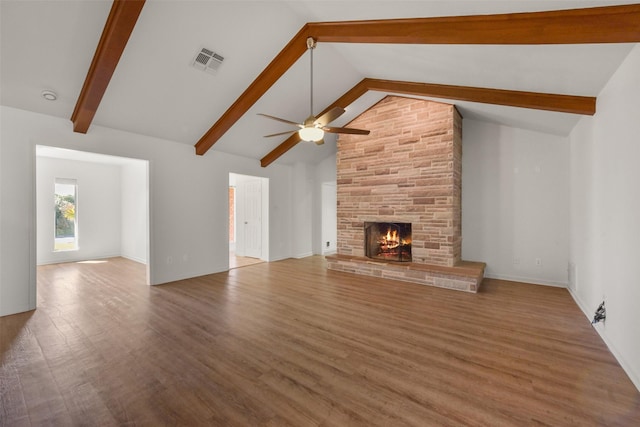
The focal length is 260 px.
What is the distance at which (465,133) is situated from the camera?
5121 millimetres

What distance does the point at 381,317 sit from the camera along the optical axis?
3.13m

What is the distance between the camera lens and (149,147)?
14.6ft

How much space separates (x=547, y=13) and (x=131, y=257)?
8.86 m

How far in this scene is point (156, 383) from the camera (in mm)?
1943

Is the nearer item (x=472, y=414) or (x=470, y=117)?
(x=472, y=414)

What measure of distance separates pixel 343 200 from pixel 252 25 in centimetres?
358

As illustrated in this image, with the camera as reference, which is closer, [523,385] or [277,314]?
[523,385]

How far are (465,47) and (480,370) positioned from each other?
9.78ft

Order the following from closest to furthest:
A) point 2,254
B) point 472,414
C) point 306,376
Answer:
1. point 472,414
2. point 306,376
3. point 2,254

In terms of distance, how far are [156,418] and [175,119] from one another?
4.08 m

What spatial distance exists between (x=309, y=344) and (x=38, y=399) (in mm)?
1991

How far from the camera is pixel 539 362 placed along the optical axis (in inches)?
86.7

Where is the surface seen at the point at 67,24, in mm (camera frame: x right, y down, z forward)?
(-2465, -1845, 2506)

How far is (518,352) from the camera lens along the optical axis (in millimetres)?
2365

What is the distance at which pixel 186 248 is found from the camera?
5.00m

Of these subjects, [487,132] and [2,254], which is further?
[487,132]

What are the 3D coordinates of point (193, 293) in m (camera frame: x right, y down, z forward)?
(-2.01, 1.27, 4.08)

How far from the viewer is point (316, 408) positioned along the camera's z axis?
1695mm

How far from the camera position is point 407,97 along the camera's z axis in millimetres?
4922

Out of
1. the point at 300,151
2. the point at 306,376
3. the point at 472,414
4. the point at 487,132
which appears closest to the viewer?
the point at 472,414

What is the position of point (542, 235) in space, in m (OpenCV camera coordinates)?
(3.88, 0.38, 4.48)

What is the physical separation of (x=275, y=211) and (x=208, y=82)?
3.64 metres
